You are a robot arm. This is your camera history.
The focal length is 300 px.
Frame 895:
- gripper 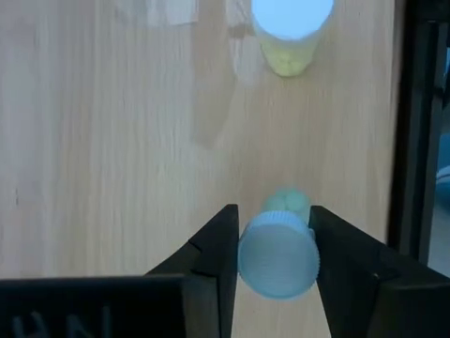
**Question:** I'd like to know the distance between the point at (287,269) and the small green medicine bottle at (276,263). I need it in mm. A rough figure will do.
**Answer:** 4mm

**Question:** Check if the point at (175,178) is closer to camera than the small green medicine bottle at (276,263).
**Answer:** No

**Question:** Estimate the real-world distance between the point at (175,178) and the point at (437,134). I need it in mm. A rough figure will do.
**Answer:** 161mm

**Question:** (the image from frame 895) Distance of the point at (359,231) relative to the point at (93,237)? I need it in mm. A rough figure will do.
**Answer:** 157mm

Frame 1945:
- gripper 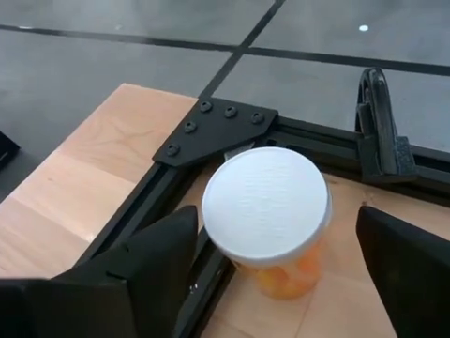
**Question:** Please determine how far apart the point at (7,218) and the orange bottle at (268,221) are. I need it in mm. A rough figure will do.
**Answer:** 222mm

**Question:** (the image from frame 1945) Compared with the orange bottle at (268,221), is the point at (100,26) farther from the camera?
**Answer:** Yes

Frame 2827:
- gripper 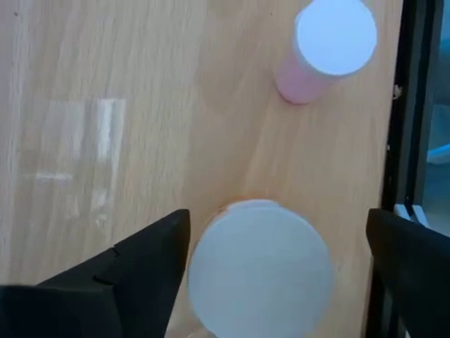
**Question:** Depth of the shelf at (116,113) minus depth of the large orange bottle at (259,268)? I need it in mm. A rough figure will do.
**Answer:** 69mm

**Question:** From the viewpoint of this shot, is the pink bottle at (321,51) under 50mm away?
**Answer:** No

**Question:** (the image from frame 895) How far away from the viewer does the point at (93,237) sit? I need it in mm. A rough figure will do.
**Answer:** 185mm

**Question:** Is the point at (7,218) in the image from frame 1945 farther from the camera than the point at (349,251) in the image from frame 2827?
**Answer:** Yes

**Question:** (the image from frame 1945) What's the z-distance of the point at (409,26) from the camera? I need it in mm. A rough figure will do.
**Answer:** 1597mm

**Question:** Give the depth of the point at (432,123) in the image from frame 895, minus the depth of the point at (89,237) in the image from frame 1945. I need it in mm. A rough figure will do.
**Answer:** -30mm

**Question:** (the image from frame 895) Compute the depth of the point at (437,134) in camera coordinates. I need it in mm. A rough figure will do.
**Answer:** 177mm

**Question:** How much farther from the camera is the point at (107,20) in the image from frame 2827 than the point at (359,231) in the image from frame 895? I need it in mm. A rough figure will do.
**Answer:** 77mm

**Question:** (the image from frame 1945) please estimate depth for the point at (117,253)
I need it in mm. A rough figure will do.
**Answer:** 72mm

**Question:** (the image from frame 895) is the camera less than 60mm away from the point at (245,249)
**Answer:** No

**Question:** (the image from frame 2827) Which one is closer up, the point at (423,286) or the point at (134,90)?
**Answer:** The point at (423,286)

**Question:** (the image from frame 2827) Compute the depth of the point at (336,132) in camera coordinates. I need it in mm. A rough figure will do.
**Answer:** 157mm

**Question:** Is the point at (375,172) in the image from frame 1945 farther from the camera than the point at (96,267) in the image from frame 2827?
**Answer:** Yes

